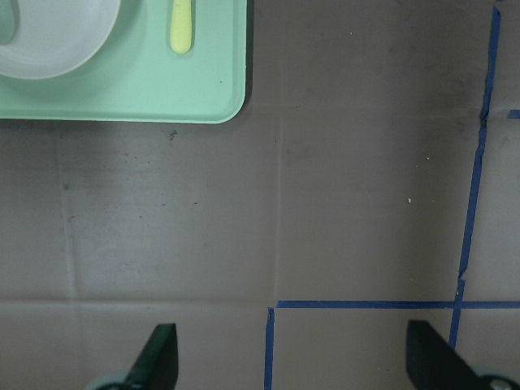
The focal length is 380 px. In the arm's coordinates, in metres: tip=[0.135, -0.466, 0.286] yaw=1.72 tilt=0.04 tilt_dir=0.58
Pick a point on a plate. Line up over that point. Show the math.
Plate: at (49, 41)
Spot straight below the gripper: (268, 207)
Offset right in the image ≈ -0.229 m
Offset up in the image ≈ 0.189 m
Image right, in the arm's axes = (cos(yaw), sin(yaw)) = (cos(1.72), sin(1.72)) = (-0.149, 0.989)
Image up, in the arm's axes = (-sin(yaw), cos(yaw)) = (-0.989, -0.149)
Move = offset right * image right + offset up * image up = -0.229 * (-0.149, 0.989) + 0.189 * (-0.989, -0.149) = (-0.153, -0.255) m
Goal = tip + move = (0.135, -0.466) + (-0.153, -0.255) = (-0.018, -0.721) m
Distance to move = sqrt((-0.153)^2 + (-0.255)^2) = 0.297 m
Lined up before the move (within 0.02 m)? 0.297 >= 0.02, so no
